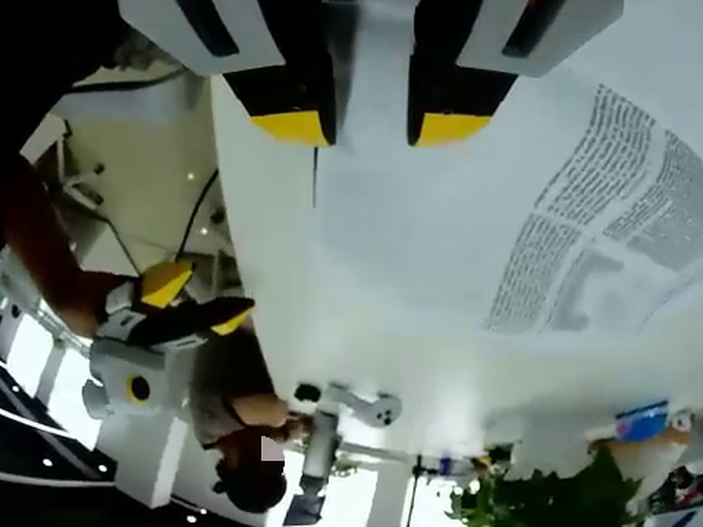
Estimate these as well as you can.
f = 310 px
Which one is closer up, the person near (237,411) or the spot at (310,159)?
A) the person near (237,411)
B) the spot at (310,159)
B)
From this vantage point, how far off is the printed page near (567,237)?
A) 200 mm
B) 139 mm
B)
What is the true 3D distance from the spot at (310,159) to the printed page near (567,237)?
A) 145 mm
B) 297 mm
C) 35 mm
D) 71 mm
A)
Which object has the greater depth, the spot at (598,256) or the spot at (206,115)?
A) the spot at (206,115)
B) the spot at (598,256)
A)
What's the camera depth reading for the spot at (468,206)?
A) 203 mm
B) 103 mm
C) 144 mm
C)
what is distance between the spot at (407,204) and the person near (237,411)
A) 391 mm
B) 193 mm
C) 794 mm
C)
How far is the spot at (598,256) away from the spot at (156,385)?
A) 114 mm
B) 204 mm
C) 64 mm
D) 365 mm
D)
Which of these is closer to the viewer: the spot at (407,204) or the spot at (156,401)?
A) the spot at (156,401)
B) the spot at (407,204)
B)
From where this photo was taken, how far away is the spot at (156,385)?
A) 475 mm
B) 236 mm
B)
